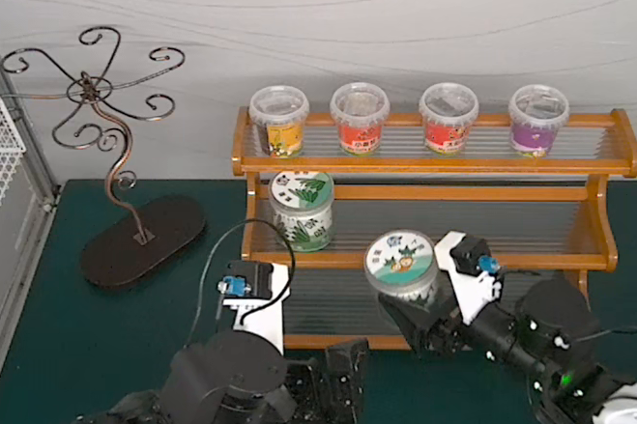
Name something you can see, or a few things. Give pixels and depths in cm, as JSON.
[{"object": "small clear red seed container", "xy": [360, 110], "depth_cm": 83.7}, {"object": "small clear yellow seed container", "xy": [279, 111], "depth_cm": 82.8}, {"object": "small clear container", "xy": [448, 110], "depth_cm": 83.9}, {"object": "jar with green tree lid", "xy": [303, 199], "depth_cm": 89.5}, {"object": "small clear container", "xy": [537, 110], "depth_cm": 84.2}, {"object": "black metal jewelry stand", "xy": [161, 226], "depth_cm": 115.6}]
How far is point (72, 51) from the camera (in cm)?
94.8
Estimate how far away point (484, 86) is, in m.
0.852
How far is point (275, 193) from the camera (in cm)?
89.9
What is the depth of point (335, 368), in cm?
58.0
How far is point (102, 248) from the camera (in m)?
1.127
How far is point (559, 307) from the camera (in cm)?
65.8
